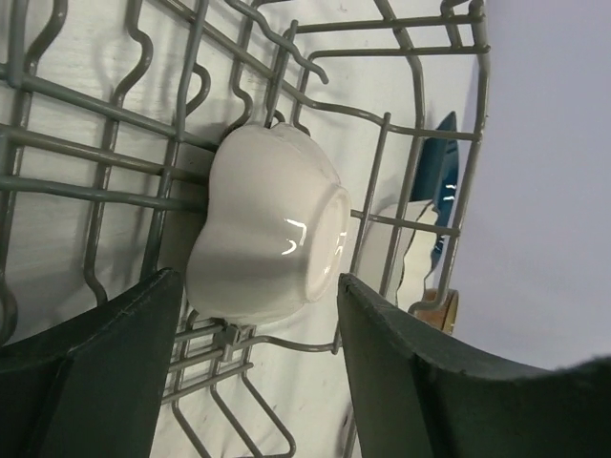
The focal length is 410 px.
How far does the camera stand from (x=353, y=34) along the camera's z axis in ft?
0.942

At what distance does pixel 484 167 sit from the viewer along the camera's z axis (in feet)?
2.559

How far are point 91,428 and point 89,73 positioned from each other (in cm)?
10.2

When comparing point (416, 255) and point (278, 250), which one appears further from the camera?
point (416, 255)

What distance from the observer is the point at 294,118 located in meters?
0.236

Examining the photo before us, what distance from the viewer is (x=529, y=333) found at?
797 mm

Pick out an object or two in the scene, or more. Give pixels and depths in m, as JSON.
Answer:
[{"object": "small white dish", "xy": [270, 239], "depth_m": 0.154}]

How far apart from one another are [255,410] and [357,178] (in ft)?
0.643

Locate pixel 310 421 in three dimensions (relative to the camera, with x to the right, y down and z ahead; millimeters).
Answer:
(4, 173, 369)

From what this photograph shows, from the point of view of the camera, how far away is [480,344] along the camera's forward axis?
839 mm

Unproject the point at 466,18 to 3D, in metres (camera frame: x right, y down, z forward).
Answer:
(0.065, -0.086, 0.174)

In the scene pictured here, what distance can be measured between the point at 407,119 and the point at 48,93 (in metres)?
0.383

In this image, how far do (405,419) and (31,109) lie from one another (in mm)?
122

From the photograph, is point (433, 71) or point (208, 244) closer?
point (208, 244)

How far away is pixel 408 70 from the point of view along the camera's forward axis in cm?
41.0

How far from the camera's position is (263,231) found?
0.504ft

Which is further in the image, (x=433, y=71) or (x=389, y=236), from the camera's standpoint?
(x=433, y=71)

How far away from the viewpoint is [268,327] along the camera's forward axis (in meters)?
0.265
